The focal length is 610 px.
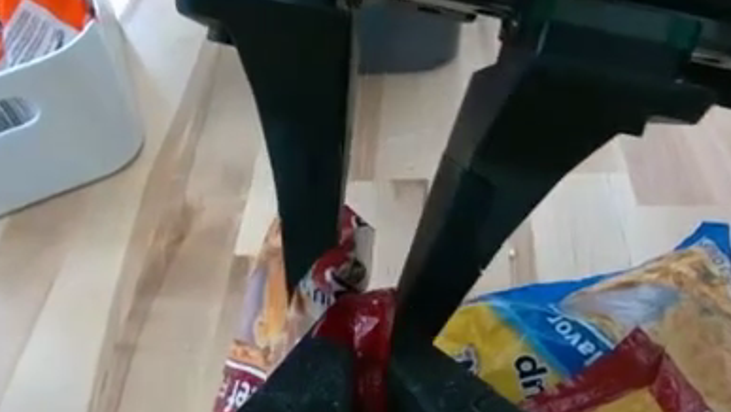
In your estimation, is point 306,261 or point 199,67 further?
point 199,67

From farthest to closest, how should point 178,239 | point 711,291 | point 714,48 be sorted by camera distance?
point 178,239, point 711,291, point 714,48

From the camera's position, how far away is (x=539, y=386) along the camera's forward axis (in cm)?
17.9

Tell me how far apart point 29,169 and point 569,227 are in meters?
0.255

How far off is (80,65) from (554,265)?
223mm

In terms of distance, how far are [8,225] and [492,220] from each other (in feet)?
0.929

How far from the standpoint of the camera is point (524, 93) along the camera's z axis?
0.314 ft

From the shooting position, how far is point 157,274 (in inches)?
10.64

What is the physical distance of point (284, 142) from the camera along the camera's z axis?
109mm

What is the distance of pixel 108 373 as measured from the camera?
0.241 meters

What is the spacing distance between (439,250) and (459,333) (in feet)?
0.334

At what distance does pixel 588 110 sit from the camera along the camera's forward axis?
0.318ft

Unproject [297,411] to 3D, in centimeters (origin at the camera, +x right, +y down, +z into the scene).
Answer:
(-0.8, 2.3, 6.7)

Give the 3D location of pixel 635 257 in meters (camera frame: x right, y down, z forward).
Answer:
(0.105, 0.021, 0.251)

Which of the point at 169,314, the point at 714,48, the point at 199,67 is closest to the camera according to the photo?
the point at 714,48

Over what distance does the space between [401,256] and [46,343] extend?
160mm

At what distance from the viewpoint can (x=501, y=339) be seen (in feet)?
0.645

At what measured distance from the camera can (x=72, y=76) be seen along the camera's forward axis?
268 mm

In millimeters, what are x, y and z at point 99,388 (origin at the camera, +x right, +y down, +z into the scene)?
(-108, 74, 236)

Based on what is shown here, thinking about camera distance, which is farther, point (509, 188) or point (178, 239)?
point (178, 239)

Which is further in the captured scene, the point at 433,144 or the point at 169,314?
the point at 433,144

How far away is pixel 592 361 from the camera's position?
17.9 centimetres

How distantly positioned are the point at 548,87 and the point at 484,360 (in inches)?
4.73
